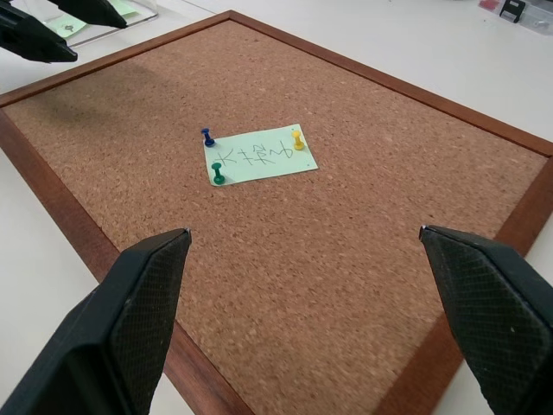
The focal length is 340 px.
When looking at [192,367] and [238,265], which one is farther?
[238,265]

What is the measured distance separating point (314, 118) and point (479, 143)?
12.6cm

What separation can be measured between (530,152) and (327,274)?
0.190m

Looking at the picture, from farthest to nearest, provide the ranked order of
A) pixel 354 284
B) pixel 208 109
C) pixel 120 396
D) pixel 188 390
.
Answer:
pixel 208 109, pixel 354 284, pixel 188 390, pixel 120 396

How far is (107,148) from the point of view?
0.254 m

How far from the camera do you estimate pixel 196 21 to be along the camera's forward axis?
42.9 centimetres

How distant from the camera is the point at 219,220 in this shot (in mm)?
209

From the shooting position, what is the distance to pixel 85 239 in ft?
0.657

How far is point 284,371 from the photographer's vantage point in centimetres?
15.2

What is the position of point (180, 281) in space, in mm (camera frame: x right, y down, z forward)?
(-25, 20, 92)

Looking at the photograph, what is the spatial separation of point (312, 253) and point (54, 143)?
8.50 inches

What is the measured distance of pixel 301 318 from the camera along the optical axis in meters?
0.168

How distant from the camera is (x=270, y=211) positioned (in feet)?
0.699

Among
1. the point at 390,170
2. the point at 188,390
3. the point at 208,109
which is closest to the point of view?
the point at 188,390

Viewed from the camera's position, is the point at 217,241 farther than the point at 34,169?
No

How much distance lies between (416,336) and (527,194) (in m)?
0.135

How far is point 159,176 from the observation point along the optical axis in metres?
0.234

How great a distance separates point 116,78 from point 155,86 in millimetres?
45

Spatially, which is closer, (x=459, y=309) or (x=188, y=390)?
(x=459, y=309)

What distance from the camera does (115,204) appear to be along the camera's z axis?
0.715 feet

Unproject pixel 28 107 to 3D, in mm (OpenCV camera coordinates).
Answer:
(-213, -87, 292)

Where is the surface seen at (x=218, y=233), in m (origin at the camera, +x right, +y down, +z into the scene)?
(-0.033, 0.015, 0.202)

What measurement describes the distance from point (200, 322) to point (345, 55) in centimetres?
31.5
